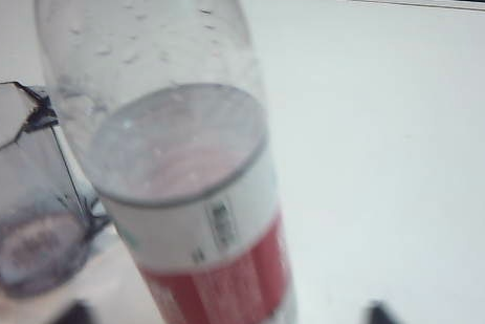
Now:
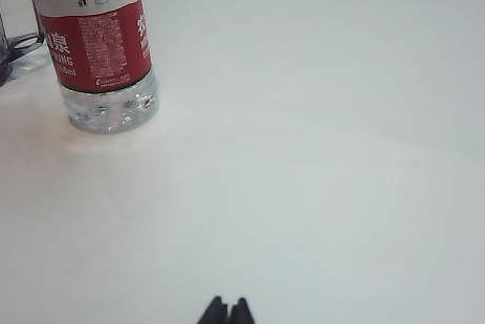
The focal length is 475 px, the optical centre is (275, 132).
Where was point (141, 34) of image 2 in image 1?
[282, 250]
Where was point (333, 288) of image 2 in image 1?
out of view
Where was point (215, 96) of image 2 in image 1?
[378, 286]
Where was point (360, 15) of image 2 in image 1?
out of view
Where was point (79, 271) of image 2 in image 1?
out of view
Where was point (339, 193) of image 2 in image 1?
out of view
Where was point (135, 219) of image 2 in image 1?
out of view
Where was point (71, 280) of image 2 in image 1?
out of view
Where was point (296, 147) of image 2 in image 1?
out of view
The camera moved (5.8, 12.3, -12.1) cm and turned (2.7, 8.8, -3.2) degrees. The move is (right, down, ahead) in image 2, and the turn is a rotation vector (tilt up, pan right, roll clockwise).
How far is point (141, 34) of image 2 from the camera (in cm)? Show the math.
Match in image 1: (282, 250)
Lens distortion: small
Corrected for the turn = (282, 250) rotated by (-2.7, -8.8, 3.2) degrees = (201, 274)
Disparity in y = 274 − 34 = 240 px
Pixels from centre = 274 − 132 = 142 px
Depth = (focal length × move down − pixels from centre × move ahead) / disparity = (475 × 12.3 − 142 × (-12.1)) / 240 = (5842.5 − (-1718.2)) / 240 = 7560.7 / 240 = 31.5 cm
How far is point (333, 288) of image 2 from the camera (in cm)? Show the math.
Match in image 1: out of view, so can't triangulate
Estimated depth ≈ 23.9 cm
